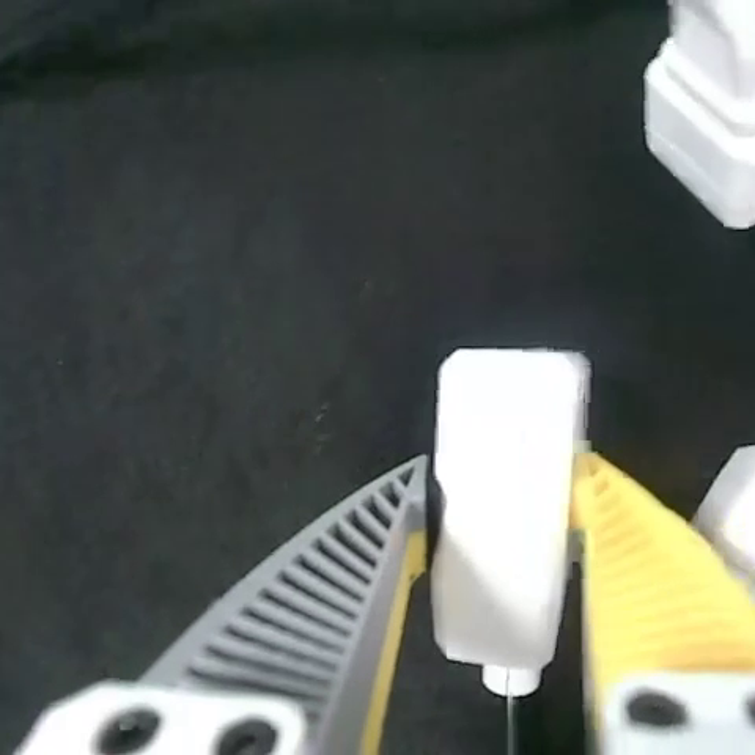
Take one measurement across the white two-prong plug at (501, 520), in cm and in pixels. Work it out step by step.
Physical span ≈ 2.0 cm
Edge pixels: (441, 516), (568, 525)
Apparent span = √((568 - 441)² + (525 - 516)²) = 127 px
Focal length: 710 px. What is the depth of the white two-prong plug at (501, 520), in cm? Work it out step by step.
Distance = focal length · physical span / apparent span = 710 · 2.0 / 127 = 11.2 cm
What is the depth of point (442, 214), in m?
0.132
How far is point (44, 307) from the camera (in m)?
0.132
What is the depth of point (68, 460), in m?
0.132
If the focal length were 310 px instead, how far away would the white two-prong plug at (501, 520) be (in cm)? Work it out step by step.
Distance = focal length · physical span / apparent span = 310 · 2.0 / 127 = 4.9 cm
